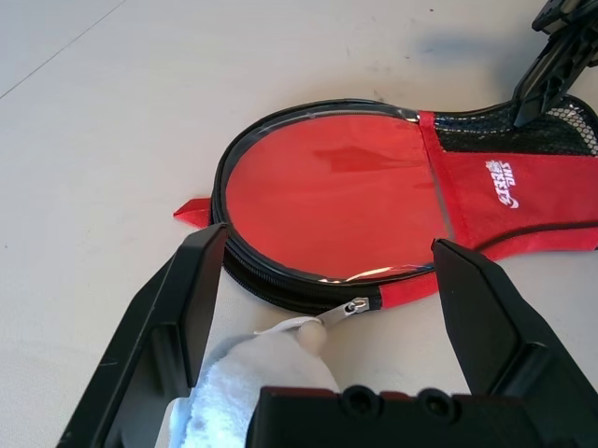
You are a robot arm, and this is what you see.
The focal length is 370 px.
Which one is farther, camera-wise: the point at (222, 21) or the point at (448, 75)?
The point at (222, 21), I'd say.

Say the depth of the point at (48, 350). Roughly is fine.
It's 218 mm away.

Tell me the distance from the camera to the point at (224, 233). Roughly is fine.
I'd say 124 mm.

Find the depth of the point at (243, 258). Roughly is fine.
228 mm, roughly.

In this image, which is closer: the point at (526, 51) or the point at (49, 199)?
The closer one is the point at (49, 199).

